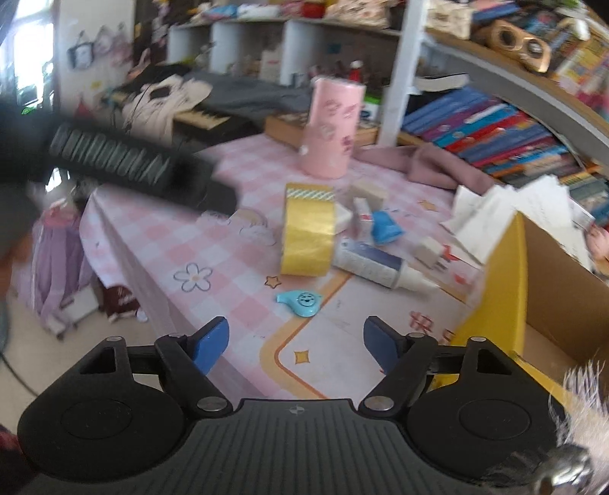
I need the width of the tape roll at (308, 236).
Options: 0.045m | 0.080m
0.045m

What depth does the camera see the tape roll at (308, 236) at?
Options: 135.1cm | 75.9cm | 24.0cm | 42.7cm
24.0cm

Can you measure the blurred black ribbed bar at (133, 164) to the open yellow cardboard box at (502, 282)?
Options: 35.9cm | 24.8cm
24.8cm

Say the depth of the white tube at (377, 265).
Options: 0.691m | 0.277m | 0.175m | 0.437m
0.277m

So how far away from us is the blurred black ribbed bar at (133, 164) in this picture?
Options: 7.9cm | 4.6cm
7.9cm

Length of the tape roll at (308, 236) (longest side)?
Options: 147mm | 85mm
85mm

